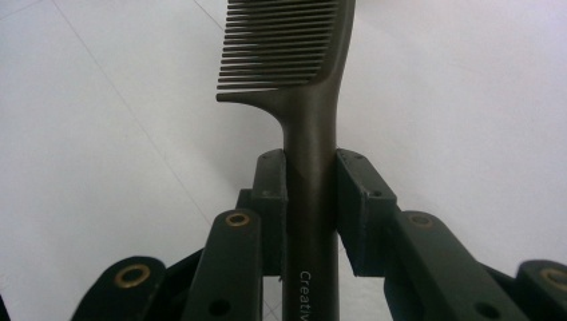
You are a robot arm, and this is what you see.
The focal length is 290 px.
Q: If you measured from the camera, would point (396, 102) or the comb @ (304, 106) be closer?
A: comb @ (304, 106)
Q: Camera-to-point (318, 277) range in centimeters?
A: 8.3
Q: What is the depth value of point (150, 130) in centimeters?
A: 19.5
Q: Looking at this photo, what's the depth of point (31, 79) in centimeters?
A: 21.1
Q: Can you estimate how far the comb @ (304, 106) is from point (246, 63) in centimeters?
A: 2.4
